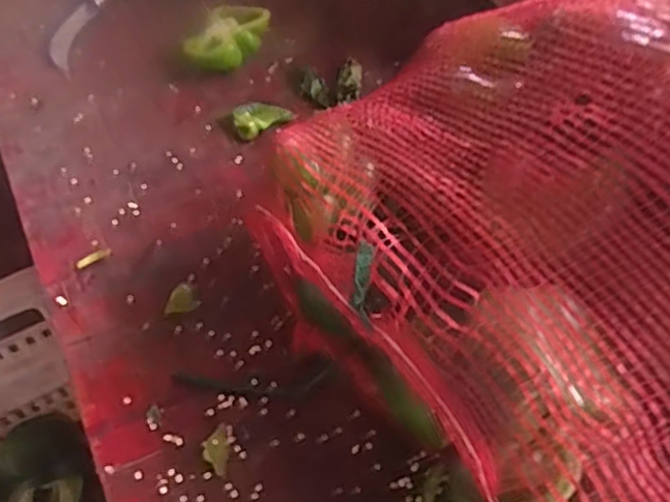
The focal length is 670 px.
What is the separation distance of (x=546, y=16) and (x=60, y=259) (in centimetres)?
38.8

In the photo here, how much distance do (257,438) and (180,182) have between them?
0.24m

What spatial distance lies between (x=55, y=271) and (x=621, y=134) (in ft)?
1.33

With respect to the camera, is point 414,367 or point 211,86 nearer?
point 414,367

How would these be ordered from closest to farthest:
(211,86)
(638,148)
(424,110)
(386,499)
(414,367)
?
(638,148), (414,367), (424,110), (386,499), (211,86)

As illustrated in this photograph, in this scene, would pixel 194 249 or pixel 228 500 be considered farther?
pixel 194 249

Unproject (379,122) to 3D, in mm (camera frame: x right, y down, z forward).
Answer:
(25, -75, 393)

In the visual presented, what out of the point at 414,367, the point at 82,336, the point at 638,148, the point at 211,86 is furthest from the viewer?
the point at 211,86

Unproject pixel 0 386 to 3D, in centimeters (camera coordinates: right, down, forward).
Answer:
(-35.8, 14.5, 68.9)

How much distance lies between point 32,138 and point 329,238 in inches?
15.28

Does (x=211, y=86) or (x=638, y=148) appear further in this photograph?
(x=211, y=86)

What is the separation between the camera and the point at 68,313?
49.4 cm

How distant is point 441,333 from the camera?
1.064 feet

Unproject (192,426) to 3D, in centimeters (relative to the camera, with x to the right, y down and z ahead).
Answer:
(-9.6, 11.7, 44.2)

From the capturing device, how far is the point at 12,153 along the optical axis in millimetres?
598

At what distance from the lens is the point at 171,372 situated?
0.46 metres

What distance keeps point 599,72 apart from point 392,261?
0.432 ft

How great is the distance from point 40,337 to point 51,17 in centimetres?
36.6

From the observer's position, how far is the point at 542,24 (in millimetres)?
362

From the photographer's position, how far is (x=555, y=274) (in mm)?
312

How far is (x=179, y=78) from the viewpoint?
0.64 m

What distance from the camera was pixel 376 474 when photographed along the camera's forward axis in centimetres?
43.4

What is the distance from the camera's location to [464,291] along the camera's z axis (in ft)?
1.08
